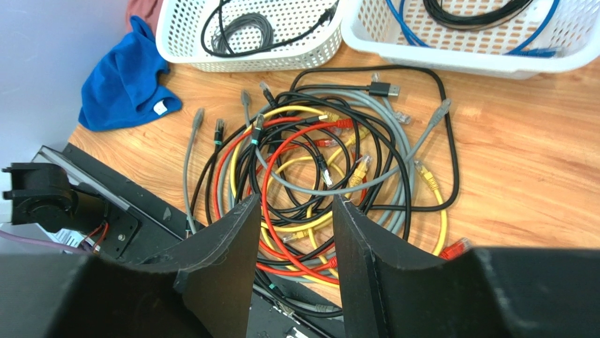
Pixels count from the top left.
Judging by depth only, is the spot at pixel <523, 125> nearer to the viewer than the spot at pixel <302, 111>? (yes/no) yes
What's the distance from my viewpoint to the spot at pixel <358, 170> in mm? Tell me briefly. About 374 mm.
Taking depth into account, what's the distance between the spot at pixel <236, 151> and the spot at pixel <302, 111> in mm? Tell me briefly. Close to 120 mm.
